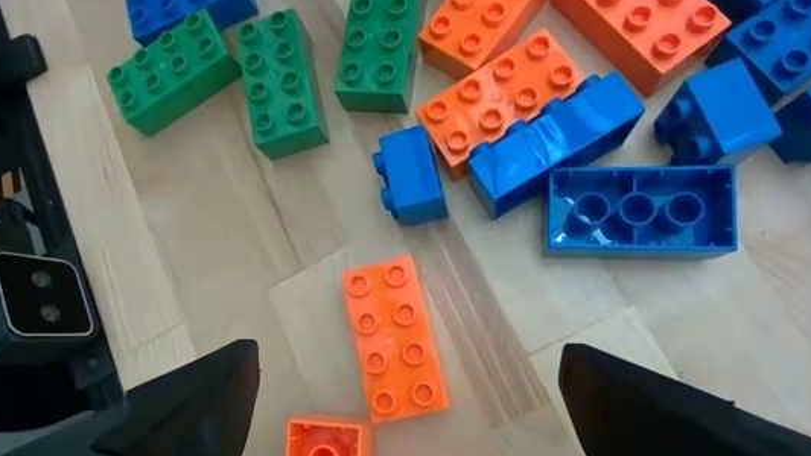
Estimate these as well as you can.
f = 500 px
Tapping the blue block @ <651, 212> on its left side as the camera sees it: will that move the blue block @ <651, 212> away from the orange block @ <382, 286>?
yes
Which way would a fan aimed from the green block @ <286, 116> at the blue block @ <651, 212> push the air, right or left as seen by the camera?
right
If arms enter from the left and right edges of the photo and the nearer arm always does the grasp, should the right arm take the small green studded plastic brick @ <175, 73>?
no
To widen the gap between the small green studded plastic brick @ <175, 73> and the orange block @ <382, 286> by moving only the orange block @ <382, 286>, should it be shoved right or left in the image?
right
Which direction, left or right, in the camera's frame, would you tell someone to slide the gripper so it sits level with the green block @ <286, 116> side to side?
left
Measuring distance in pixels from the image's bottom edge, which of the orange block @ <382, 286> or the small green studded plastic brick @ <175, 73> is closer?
the orange block
